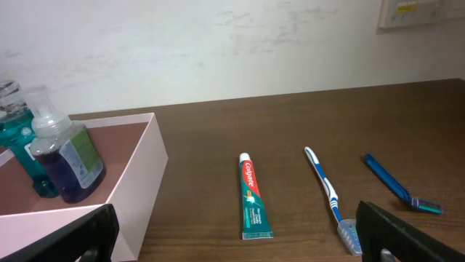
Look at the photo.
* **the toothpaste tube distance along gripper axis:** 5.0 in.
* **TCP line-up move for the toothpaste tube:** 1.2 in to the right, 5.7 in down.
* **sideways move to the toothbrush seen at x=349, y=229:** 1.8 in to the right.
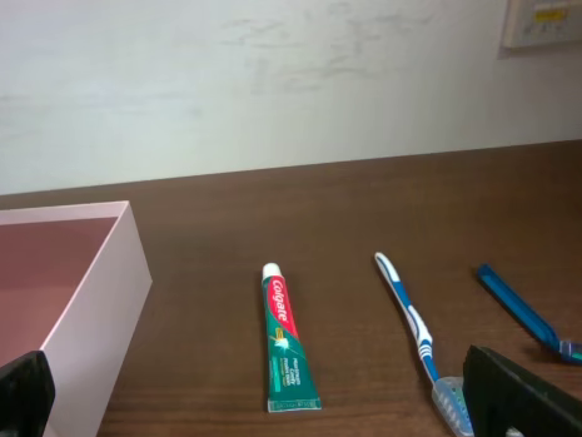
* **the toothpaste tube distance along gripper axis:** 5.0 in.
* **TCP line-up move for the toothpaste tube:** 1.2 in to the right, 5.6 in down.
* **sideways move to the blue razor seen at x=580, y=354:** 8.8 in to the right.
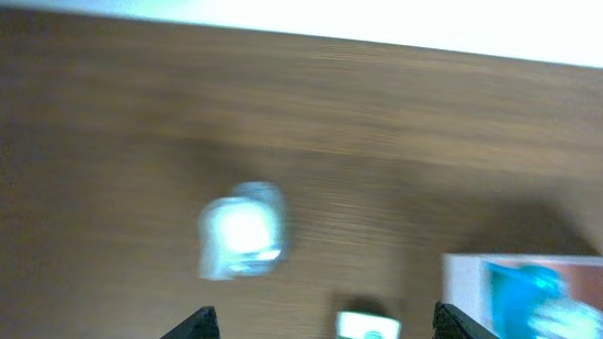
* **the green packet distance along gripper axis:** 7.8 in.
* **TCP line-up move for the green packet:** 1.5 in to the right, 8.5 in down.
